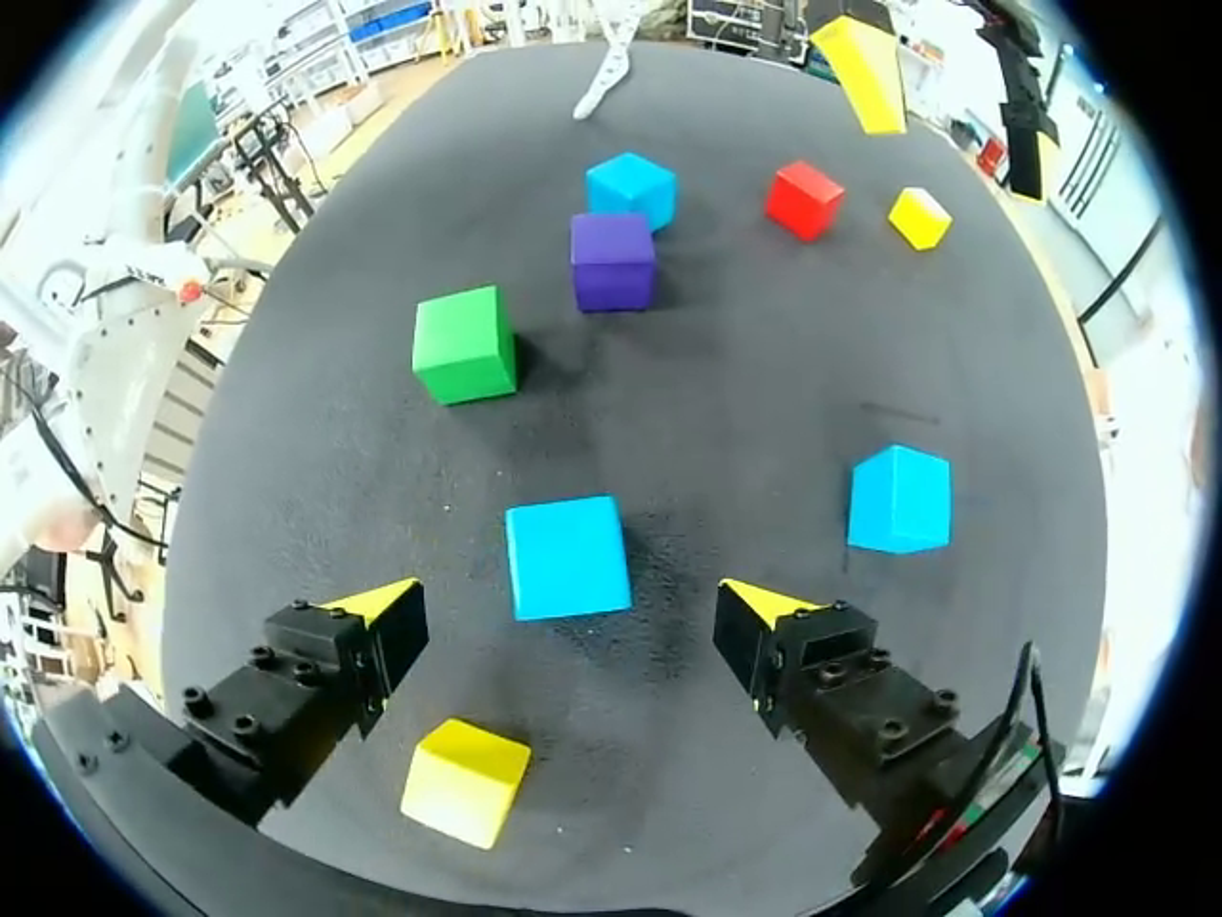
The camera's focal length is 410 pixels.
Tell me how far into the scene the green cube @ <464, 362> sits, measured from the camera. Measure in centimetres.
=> From the lens, the green cube @ <464, 362> is about 12.4 centimetres away.
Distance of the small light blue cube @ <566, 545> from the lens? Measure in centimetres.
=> The small light blue cube @ <566, 545> appears at a camera distance of 9.9 centimetres.
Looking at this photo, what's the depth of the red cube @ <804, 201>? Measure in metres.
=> The distance between the lens and the red cube @ <804, 201> is 0.153 metres.
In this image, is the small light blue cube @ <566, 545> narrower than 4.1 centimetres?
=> yep
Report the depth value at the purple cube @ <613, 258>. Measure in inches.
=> The purple cube @ <613, 258> appears at a camera distance of 5.2 inches.
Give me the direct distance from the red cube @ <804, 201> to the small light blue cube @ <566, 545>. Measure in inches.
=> In the real scene, the red cube @ <804, 201> and the small light blue cube @ <566, 545> are separated by 7.6 inches, point to point.
